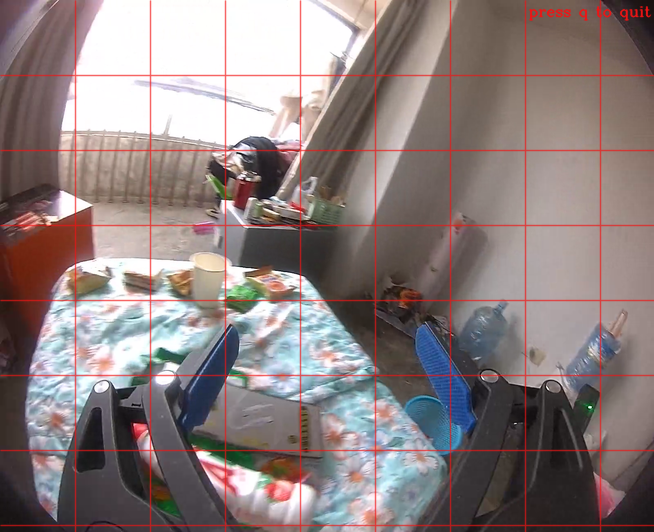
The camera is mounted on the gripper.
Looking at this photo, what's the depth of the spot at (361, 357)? 46.0 cm
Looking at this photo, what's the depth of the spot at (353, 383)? 39.2 cm
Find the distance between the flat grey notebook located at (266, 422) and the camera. 24.1 cm
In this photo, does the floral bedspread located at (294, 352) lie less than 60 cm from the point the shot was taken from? yes
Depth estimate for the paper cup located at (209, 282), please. 39.3 cm
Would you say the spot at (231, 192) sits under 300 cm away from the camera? yes
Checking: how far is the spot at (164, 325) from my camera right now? 33.0 cm
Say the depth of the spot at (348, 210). 151.5 cm
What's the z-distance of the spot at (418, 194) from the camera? 152.9 cm
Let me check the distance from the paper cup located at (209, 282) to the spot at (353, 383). 30.0 cm
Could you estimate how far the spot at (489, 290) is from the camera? 141.3 cm
